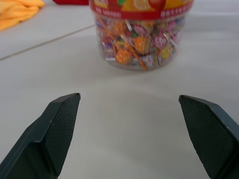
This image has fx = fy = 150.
> Tell me the distance from the viewpoint to the jar at (140, 33).
About 0.171 m.
> Between the spot at pixel (163, 71) and the spot at pixel (197, 98), which is nearer the lens?
The spot at pixel (197, 98) is closer to the camera.
> How distant is the jar at (140, 33) from the spot at pixel (195, 117)?
~0.122 m
> What distance separates the spot at pixel (65, 99) from the spot at pixel (163, 71)?
About 0.157 m, straight-line.
> How far from the camera would you say the spot at pixel (14, 27) is?
0.351 m, roughly.
